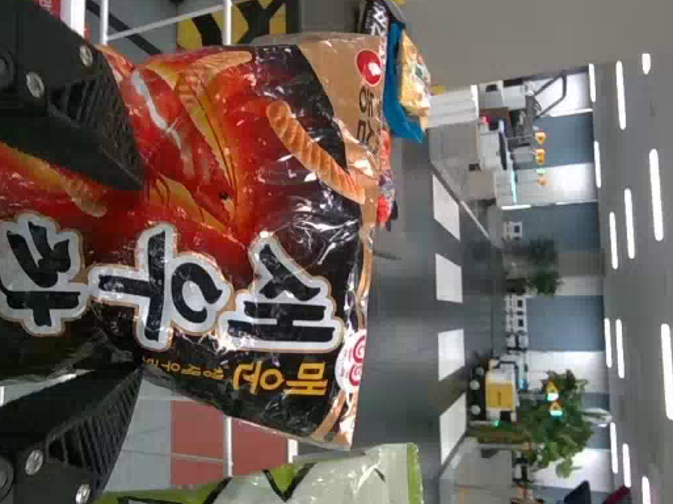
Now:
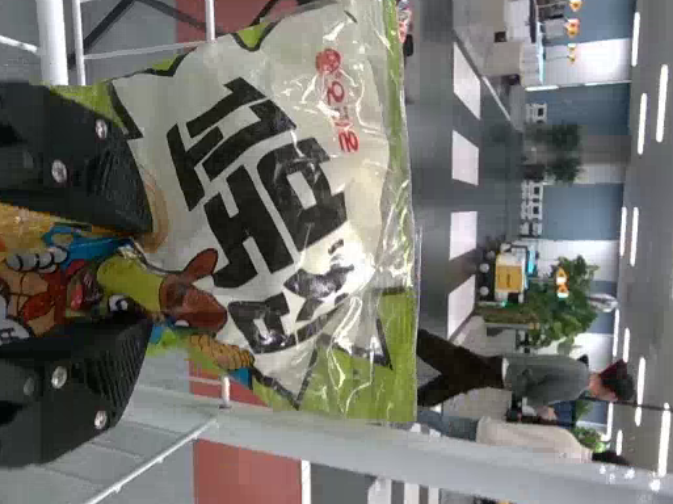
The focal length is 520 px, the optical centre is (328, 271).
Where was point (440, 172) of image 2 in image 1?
[425, 295]
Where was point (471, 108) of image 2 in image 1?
[451, 230]
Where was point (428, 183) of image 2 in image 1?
[414, 305]
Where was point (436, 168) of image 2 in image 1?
[421, 291]
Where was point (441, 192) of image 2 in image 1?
[427, 313]
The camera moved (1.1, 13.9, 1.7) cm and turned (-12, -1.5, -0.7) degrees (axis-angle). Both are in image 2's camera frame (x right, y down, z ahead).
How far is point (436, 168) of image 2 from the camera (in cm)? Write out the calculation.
In image 1: (421, 291)
Lens distortion: small
Corrected for the turn = (421, 291) rotated by (12, 1.5, 0.7) degrees = (437, 182)
Parallax in y = 182 - 168 = 14 px
Pixels from centre = 182 - 271 = -89 px
Depth = (focal length · move down - pixels from centre · move ahead) / parallax = (520 · 13.9 - (-89) · 1.7) / 14 = (7228 - (-151.3)) / 14 = 7379.3 / 14 = 527.1 cm
